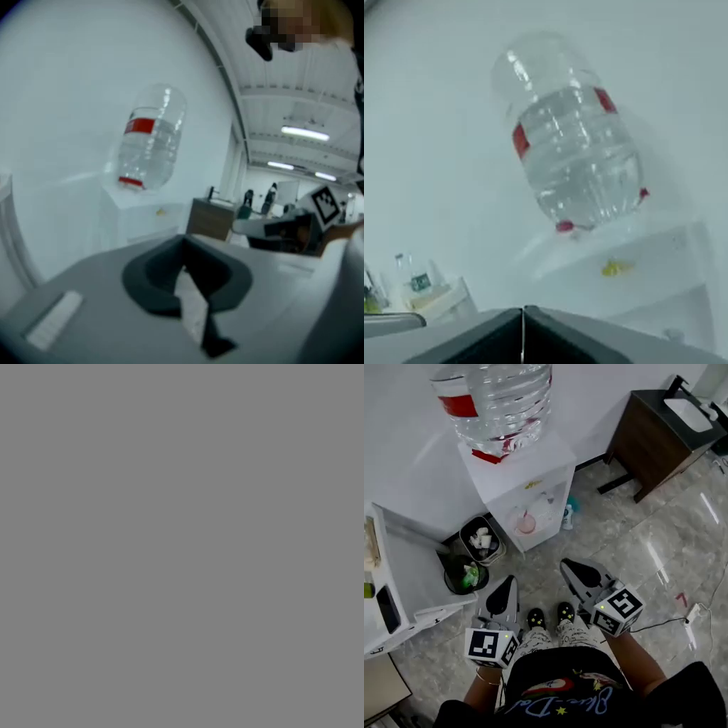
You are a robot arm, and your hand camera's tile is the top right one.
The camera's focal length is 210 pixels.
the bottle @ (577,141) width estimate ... 0.220 m
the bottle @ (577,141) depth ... 0.357 m
